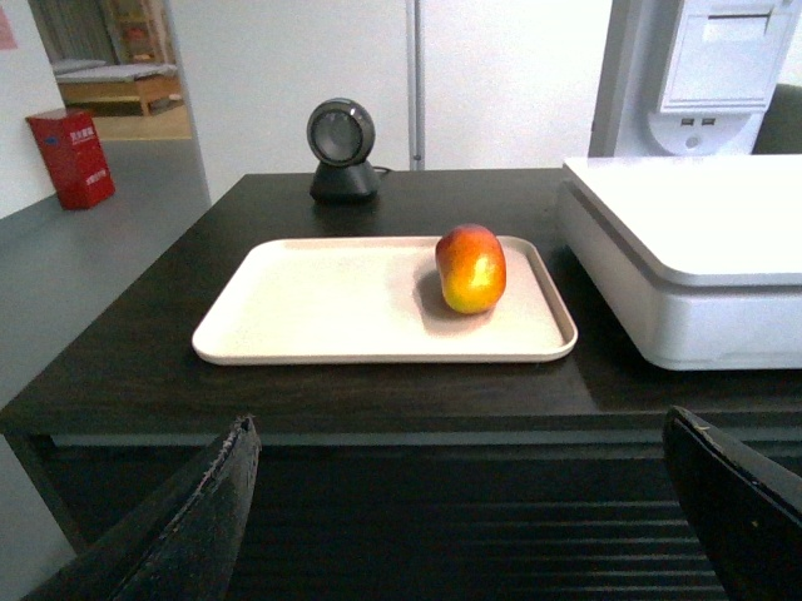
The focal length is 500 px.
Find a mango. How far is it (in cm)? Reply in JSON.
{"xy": [469, 256], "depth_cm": 41.8}
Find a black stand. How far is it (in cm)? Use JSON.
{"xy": [352, 184], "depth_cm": 69.2}
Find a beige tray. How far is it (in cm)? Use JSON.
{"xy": [318, 299], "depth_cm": 46.4}
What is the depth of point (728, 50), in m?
0.529
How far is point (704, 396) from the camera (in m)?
0.338
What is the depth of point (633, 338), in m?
0.365
